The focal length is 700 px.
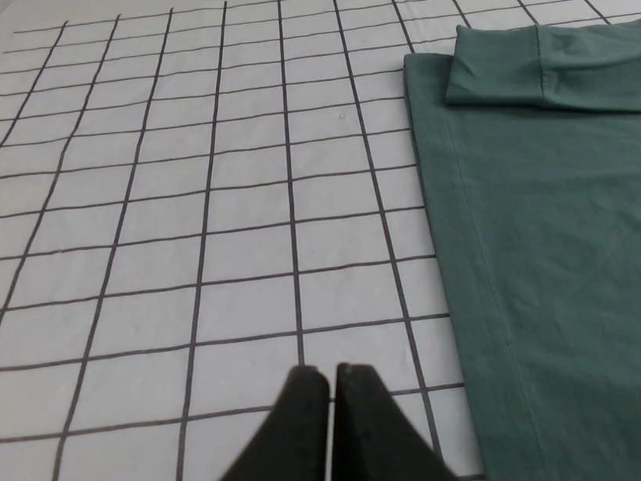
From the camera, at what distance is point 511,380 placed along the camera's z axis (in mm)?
287

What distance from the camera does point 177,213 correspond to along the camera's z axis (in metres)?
0.387

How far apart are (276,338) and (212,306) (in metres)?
0.038

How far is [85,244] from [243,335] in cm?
11.4

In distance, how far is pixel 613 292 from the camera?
0.319 metres

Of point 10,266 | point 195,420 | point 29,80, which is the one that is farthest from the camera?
point 29,80

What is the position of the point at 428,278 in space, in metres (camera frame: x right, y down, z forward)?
(0.052, 0.018, 0.336)

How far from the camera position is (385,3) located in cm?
59.1

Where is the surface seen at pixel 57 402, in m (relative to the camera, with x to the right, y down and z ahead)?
(-0.110, 0.068, 0.293)

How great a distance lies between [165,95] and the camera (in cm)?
49.5

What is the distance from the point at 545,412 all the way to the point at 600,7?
0.398 meters

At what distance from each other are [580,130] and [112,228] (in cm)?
27.7

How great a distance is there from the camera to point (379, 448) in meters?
0.087

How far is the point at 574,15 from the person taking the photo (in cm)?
54.8

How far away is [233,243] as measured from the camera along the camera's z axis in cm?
36.4

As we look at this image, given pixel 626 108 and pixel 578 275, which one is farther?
pixel 626 108

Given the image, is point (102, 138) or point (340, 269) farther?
point (102, 138)

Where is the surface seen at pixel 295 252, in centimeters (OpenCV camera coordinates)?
(-1.3, 0.6, 35.5)

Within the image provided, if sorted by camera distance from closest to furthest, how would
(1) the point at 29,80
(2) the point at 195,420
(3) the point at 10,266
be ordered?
(2) the point at 195,420
(3) the point at 10,266
(1) the point at 29,80

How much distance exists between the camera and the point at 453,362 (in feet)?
0.973

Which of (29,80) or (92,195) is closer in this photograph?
(92,195)

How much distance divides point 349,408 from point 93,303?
0.867ft

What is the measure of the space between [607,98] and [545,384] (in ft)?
0.742
